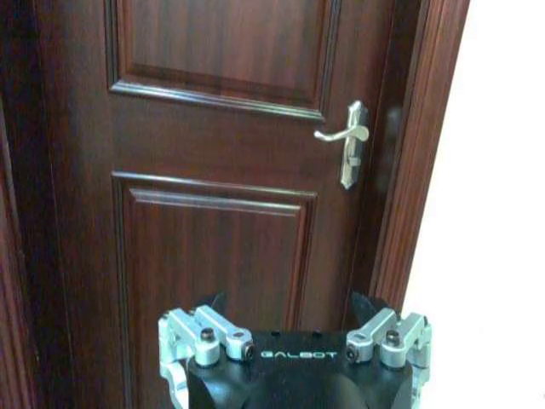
The estimated depth of the silver door handle at (349,141) from the camera is 0.604 m.
The estimated depth of the surface at (212,114) from the camera is 0.574 m.
The estimated depth of the surface at (347,230) from the camera is 0.672 m.
The estimated depth of the surface at (147,259) from the camera is 0.628 m.
The estimated depth of the surface at (426,77) from the camera is 0.498 m.
The estimated depth of the surface at (120,19) from the camera is 0.515 m.
In camera coordinates, the surface at (123,60) has a depth of 0.531 m.
Measured from the camera, the surface at (417,294) is 0.624 m away.
